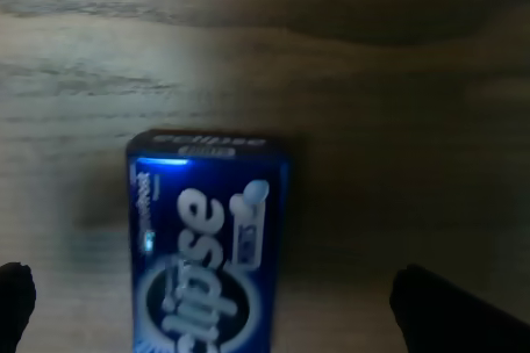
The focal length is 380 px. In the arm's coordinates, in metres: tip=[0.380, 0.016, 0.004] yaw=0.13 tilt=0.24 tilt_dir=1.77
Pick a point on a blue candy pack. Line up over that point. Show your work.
Blue candy pack: at (206, 230)
Spot straight below the gripper: (219, 264)
Error right in the picture ≈ -0.004 m
Error up in the picture ≈ 0.011 m
Picture right, in the arm's axes = (cos(yaw), sin(yaw)) = (cos(0.13), sin(0.13)) = (0.992, 0.130)
Picture up, in the arm's axes = (-sin(yaw), cos(yaw)) = (-0.130, 0.992)
Move = error right × picture right + error up × picture up = -0.004 × (0.992, 0.130) + 0.011 × (-0.130, 0.992) = (-0.005, 0.010) m
Target = tip + move = (0.380, 0.016) + (-0.005, 0.010) = (0.375, 0.026) m
Distance to move = √((-0.005)² + 0.010²) = 0.011 m
Already lined up (within 0.02 m)? 0.011 < 0.02, so yes
